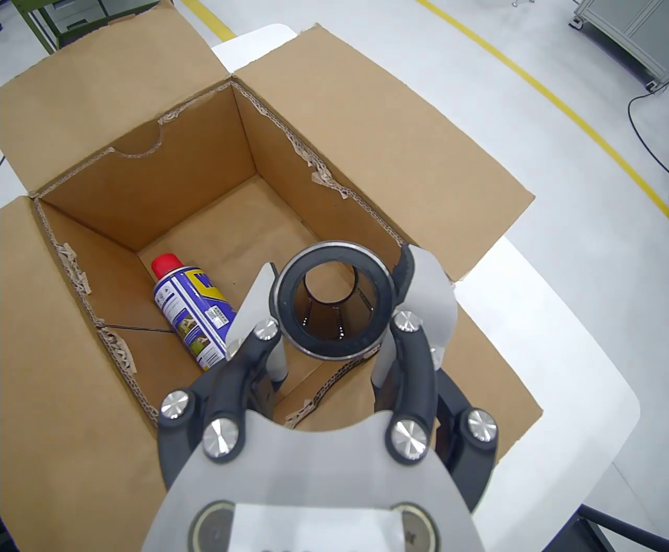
So how far away from us is the spot at pixel (140, 271) in this picture in cm?
Answer:
Approximately 31.9cm
whats closer to the camera the spot at pixel (474, 342) or the spot at pixel (372, 235)
Answer:
The spot at pixel (474, 342)
whether the spot at pixel (270, 295) is farther from the viewer than the spot at pixel (308, 366)
Answer:
No
